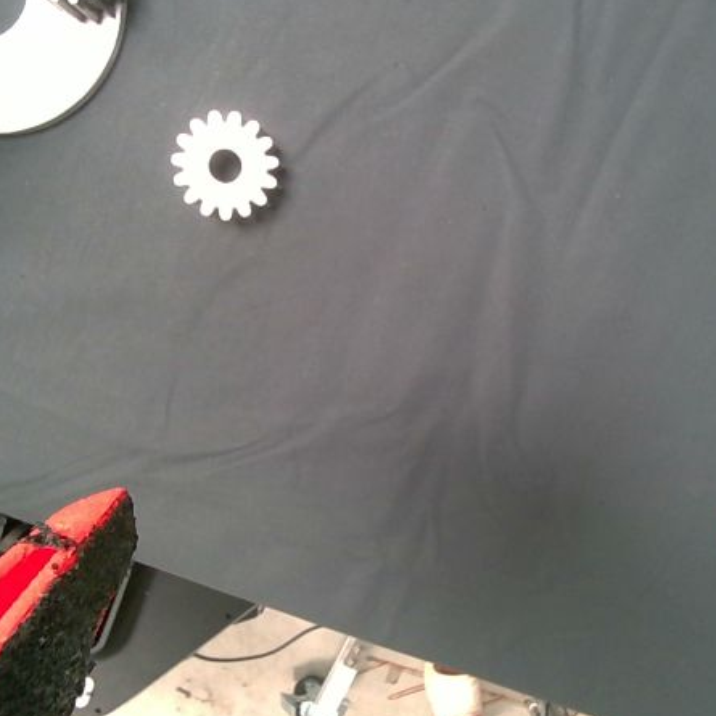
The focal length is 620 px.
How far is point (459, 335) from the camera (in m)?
0.357
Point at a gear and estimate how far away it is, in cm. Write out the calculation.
Pixel: (224, 163)
Opposite edges: (176, 165), (277, 165)
Apparent size = 277 - 176 = 101 px
Actual size: about 5.0 cm
Depth = focal length * actual size / apparent size = 620 * 5.0 / 101 = 30.7 cm
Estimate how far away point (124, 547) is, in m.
0.093
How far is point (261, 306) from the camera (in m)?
0.344
